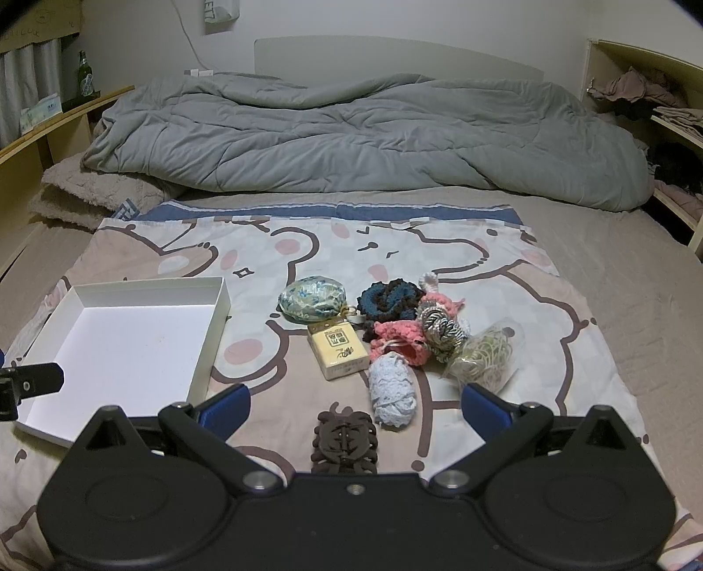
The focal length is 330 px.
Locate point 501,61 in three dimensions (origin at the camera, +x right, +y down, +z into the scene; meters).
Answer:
(0.556, -0.957, 0.928)

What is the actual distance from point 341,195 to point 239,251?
306 millimetres

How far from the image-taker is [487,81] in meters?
0.862

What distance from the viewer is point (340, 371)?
0.367 m

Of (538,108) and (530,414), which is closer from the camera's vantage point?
(530,414)

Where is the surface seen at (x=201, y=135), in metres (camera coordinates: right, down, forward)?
(-0.401, -0.433, 0.684)

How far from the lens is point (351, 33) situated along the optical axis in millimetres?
886

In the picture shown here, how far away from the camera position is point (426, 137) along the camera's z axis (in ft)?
2.449

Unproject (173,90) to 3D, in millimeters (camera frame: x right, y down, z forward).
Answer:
(-581, -675, 739)

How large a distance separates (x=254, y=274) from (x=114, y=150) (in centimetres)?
55.3

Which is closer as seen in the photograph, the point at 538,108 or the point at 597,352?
the point at 597,352

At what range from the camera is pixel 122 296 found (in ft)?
1.404

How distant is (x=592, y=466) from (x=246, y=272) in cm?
51.8

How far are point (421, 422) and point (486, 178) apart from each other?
2.280 ft

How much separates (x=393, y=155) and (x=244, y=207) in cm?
37.8

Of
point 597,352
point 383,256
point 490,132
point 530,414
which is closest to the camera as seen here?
point 530,414

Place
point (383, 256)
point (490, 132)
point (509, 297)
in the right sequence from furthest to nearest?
point (490, 132) > point (383, 256) > point (509, 297)

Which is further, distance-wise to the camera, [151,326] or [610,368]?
[151,326]

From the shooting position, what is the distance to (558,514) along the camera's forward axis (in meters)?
0.040

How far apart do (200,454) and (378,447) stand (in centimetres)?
27.5

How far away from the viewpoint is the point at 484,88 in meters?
0.862

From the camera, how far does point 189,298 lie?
0.441 meters

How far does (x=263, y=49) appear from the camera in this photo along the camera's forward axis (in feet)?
2.957
